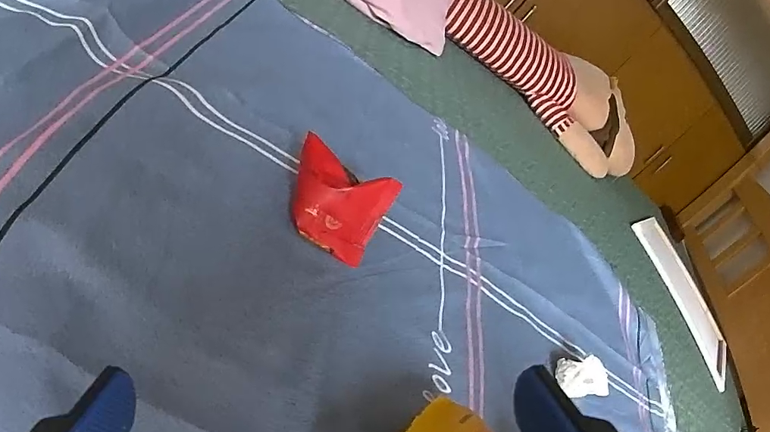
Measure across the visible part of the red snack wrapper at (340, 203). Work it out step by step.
Actual size ≈ 6.4 cm
Edges: (297, 179), (377, 225)
Apparent size = sqrt((377 - 297)^2 + (225 - 179)^2) = 92 px
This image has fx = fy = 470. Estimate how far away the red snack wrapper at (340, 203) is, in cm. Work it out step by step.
Depth = focal length * actual size / apparent size = 470 * 6.4 / 92 = 32.7 cm
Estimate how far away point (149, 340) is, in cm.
21.7
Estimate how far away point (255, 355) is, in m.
0.25
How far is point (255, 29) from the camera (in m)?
0.47
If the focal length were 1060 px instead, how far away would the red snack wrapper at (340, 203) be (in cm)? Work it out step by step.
Depth = focal length * actual size / apparent size = 1060 * 6.4 / 92 = 73.7 cm
